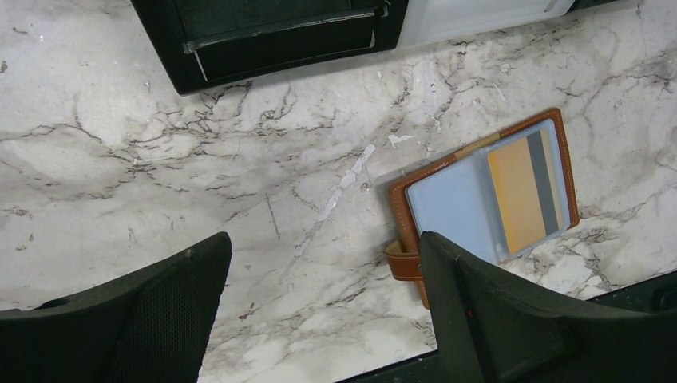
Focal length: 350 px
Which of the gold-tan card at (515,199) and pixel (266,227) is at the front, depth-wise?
Pixel (266,227)
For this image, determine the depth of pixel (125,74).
~187 mm
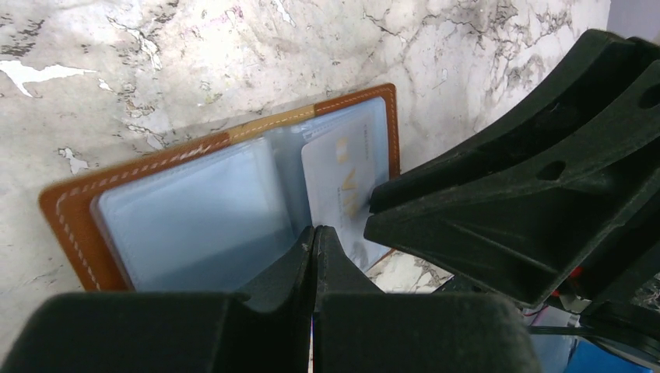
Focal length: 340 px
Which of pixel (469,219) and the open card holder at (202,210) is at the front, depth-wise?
The open card holder at (202,210)
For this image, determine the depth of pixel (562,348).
~612 mm
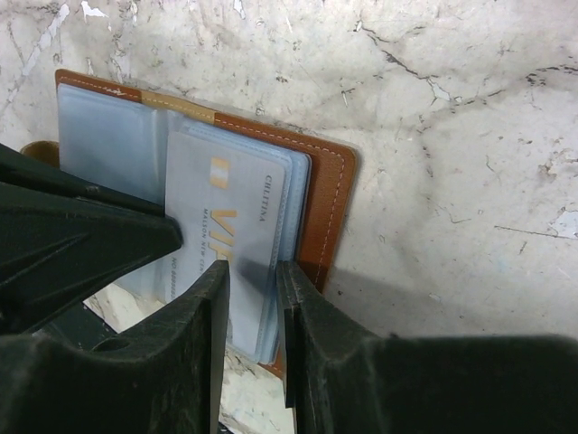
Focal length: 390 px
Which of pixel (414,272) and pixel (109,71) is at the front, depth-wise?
Pixel (414,272)
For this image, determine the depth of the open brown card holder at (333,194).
~134 mm
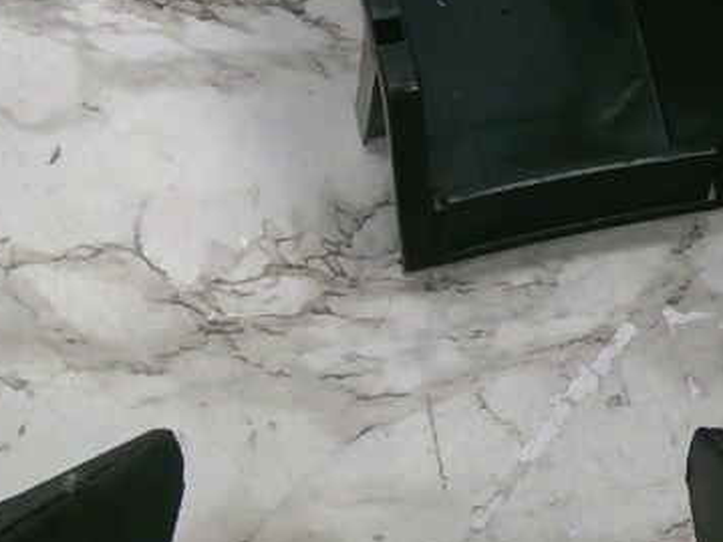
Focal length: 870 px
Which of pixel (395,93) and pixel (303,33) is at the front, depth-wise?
Pixel (395,93)
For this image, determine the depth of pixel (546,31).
~315 mm
